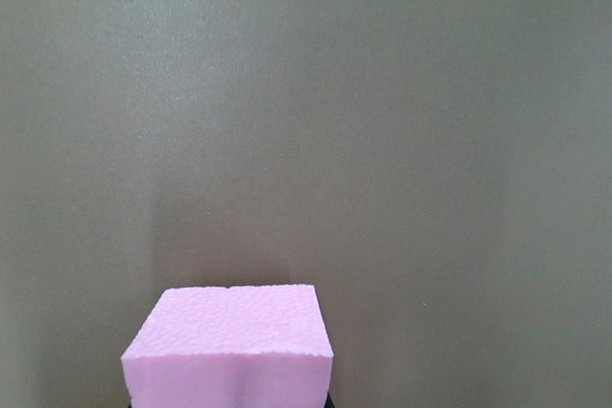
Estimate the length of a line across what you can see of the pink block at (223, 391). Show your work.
True size ≈ 5.7 cm
Endpoints: (128, 391), (327, 391)
Size in the image = 327 - 128 = 199 px
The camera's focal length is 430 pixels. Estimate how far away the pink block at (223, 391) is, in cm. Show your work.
Distance = focal length * true size / size in the image = 430 * 5.7 / 199 = 12.3 cm
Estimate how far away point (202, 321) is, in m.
0.138
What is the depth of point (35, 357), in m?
0.185
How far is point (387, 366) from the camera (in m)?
0.187
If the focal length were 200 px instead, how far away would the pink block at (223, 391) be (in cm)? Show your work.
Distance = focal length * true size / size in the image = 200 * 5.7 / 199 = 5.7 cm
